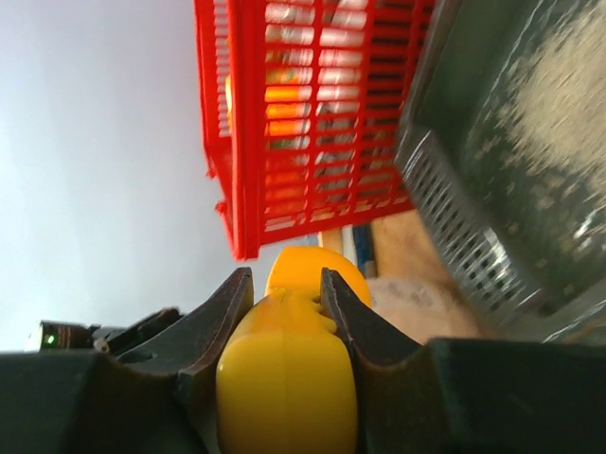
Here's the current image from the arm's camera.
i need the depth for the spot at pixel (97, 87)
The camera is 78.2cm from the spot at pixel (97, 87).

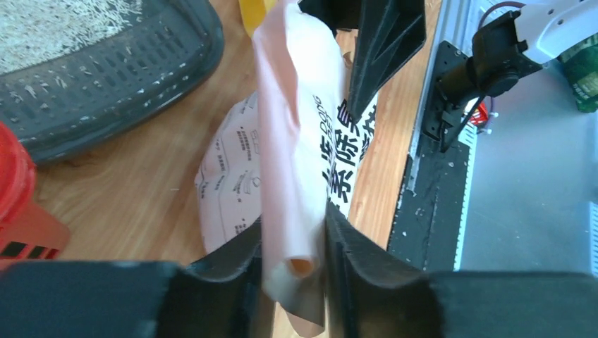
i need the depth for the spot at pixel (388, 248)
The camera is 41.2cm from the spot at pixel (388, 248).

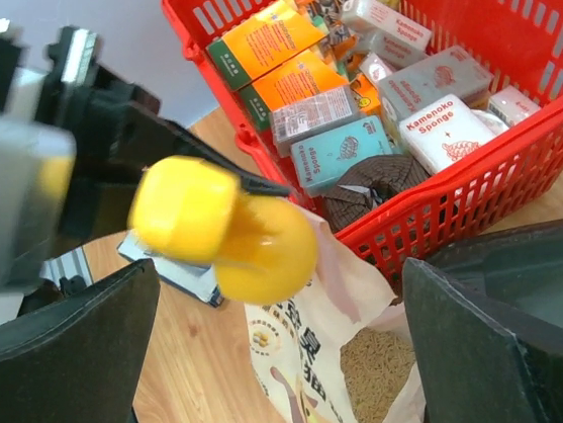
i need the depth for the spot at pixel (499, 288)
The camera is 48.7cm from the spot at pixel (499, 288).

